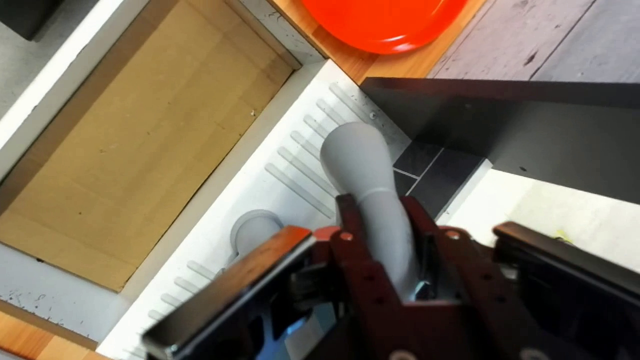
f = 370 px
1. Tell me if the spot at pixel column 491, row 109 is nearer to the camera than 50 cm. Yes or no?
Yes.
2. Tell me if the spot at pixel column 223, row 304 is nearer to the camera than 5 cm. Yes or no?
No.
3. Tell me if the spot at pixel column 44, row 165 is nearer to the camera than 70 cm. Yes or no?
Yes.
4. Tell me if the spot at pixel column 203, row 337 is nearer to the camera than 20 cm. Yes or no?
Yes.
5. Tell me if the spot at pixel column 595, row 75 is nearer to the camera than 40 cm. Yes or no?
Yes.
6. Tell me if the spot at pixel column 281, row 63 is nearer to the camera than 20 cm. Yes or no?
No.
